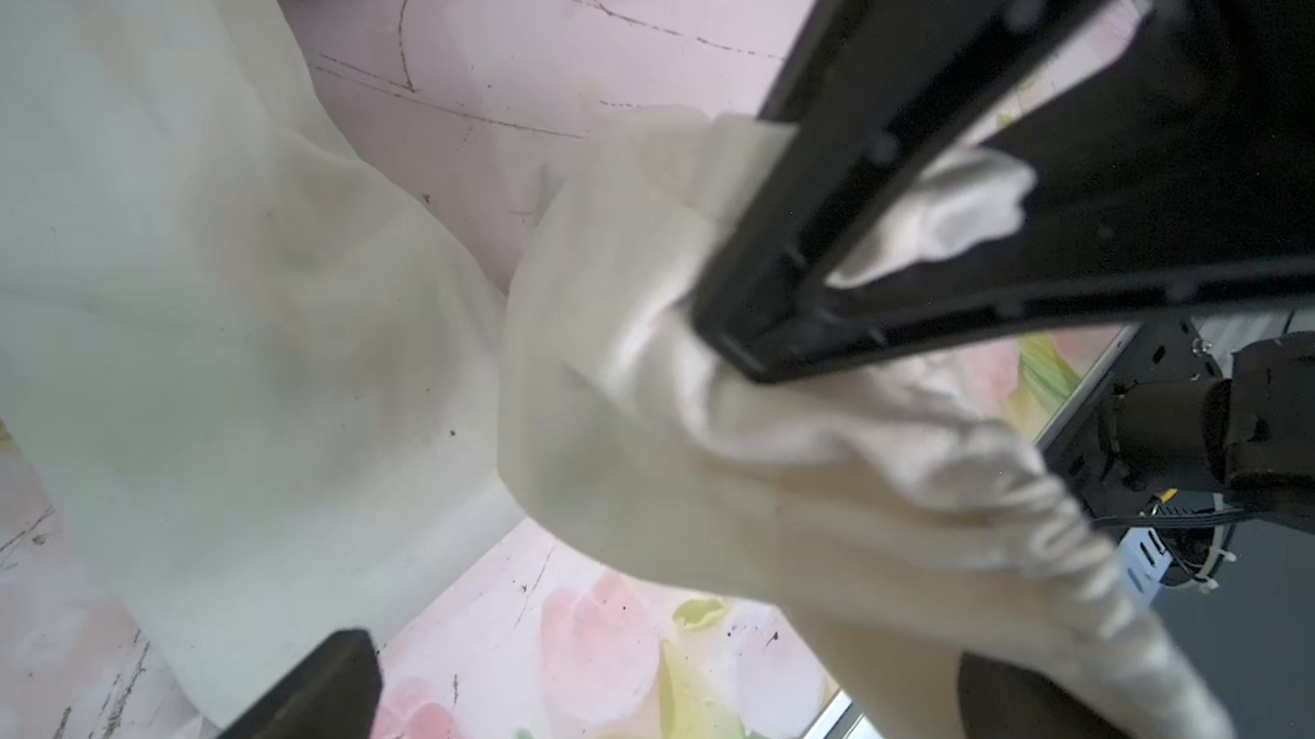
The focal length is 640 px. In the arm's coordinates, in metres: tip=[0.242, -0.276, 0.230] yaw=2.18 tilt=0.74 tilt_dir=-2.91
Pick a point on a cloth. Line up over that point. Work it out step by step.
Cloth: pixel (220, 319)
Where the gripper would land: (521, 517)
Offset right in the picture ≈ -0.091 m
Offset up in the picture ≈ 0.061 m
Picture right, in the arm's axes = (cos(yaw), sin(yaw)) = (cos(2.18), sin(2.18)) = (-0.572, 0.820)
Picture up, in the arm's axes = (-sin(yaw), cos(yaw)) = (-0.820, -0.572)
Move = offset right * picture right + offset up * picture up = -0.091 * (-0.572, 0.820) + 0.061 * (-0.820, -0.572) = (0.002, -0.110) m
Goal = tip + move = (0.242, -0.276) + (0.002, -0.110) = (0.244, -0.386) m
Length of the move = sqrt(0.002^2 + (-0.110)^2) = 0.110 m
Lined up to begin with (within 0.02 m)? 0.110 >= 0.02, so no
